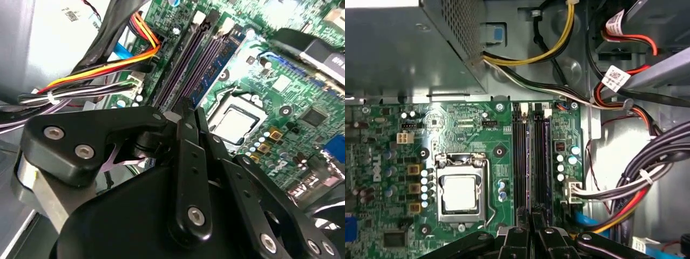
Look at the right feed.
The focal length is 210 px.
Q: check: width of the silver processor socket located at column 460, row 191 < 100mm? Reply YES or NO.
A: YES
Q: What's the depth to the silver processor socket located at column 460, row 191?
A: 20.3cm
